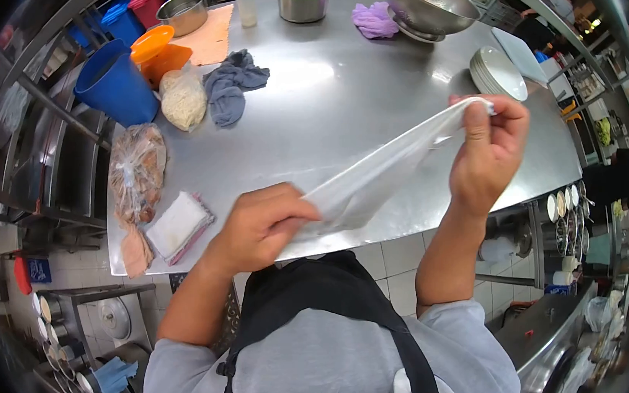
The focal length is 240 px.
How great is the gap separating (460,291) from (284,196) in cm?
27.9

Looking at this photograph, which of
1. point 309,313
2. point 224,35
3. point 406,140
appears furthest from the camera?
point 224,35

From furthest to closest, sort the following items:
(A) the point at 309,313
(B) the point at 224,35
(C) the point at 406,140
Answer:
1. (B) the point at 224,35
2. (A) the point at 309,313
3. (C) the point at 406,140

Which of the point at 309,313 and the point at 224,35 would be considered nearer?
the point at 309,313

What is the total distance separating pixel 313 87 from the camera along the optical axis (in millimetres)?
614

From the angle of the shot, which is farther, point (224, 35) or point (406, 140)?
point (224, 35)

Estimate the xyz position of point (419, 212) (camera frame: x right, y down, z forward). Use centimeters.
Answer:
(26.5, 4.1, 55.4)

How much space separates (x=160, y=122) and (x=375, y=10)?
85.8 cm

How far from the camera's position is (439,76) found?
2.172 feet

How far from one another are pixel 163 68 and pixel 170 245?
1.664 ft

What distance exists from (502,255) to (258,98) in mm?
1404

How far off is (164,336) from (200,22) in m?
0.949

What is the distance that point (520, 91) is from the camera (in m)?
0.543

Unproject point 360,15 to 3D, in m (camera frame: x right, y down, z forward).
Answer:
(0.161, -0.656, 0.656)

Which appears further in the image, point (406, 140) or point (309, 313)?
point (309, 313)

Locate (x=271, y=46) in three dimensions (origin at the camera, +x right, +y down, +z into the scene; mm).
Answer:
(-146, -489, 647)

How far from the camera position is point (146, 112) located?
0.506 m

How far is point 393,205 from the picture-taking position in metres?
0.565

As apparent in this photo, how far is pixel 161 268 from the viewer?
46.5cm

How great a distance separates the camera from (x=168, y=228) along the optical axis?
1.490ft

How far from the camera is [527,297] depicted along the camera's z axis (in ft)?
4.669

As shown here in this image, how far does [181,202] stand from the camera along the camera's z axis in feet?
1.540

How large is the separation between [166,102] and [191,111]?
0.288ft
